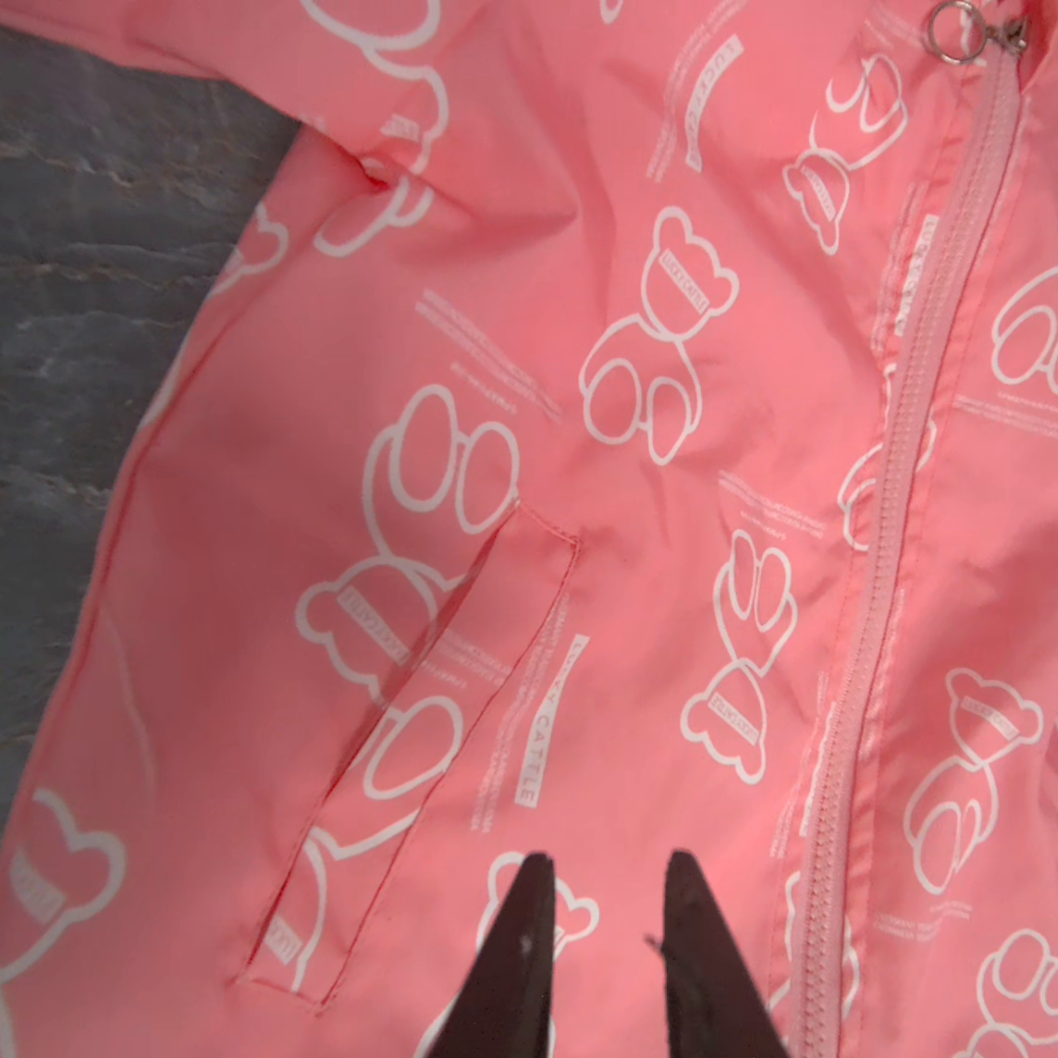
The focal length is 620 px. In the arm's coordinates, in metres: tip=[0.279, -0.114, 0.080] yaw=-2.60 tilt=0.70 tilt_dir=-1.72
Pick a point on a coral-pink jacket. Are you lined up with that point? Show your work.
Coral-pink jacket: pixel (752, 383)
Where the gripper would land, going straight down: (481, 781)
Gap right in the image ≈ 0.082 m
Gap up in the image ≈ 0.100 m
Image right, in the arm's axes = (cos(yaw), sin(yaw)) = (cos(-2.60), sin(-2.60)) = (-0.857, -0.516)
Image up, in the arm's axes = (-sin(yaw), cos(yaw)) = (0.516, -0.857)
Move = gap right * image right + gap up * image up = 0.082 * (-0.857, -0.516) + 0.100 * (0.516, -0.857) = (-0.019, -0.128) m
Goal = tip + move = (0.279, -0.114) + (-0.019, -0.128) = (0.260, -0.242) m
Distance to move = sqrt((-0.019)^2 + (-0.128)^2) = 0.129 m
Lined up (within 0.02 m)? 0.129 >= 0.02, so no
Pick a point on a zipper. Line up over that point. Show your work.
Zipper: pixel (813, 1038)
Where the gripper would land, going straight down: (481, 781)
Gap right in the image ≈ 0.105 m
Gap up in the image ≈ -0.086 m
Image right, in the arm's axes = (cos(yaw), sin(yaw)) = (cos(-2.60), sin(-2.60)) = (-0.857, -0.516)
Image up, in the arm's axes = (-sin(yaw), cos(yaw)) = (0.516, -0.857)
Move = gap right * image right + gap up * image up = 0.105 * (-0.857, -0.516) + (-0.086) * (0.516, -0.857) = (-0.134, 0.020) m
Goal = tip + move = (0.279, -0.114) + (-0.134, 0.020) = (0.145, -0.094) m
Distance to move = sqrt((-0.134)^2 + 0.020^2) = 0.135 m
Already lined up (within 0.02 m)? 0.135 >= 0.02, so no
